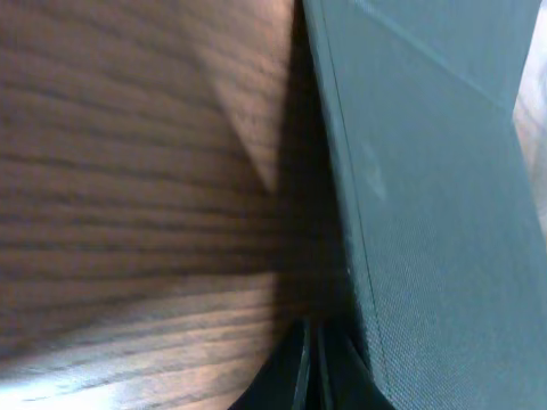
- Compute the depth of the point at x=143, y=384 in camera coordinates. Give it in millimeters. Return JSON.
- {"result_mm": 98}
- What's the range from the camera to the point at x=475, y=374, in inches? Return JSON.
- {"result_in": 4.5}
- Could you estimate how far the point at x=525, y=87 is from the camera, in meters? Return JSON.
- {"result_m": 0.243}
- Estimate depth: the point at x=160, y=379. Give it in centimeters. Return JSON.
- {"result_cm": 10.1}
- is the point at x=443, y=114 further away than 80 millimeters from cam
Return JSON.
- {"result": true}
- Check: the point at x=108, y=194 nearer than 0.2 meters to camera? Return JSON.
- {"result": true}
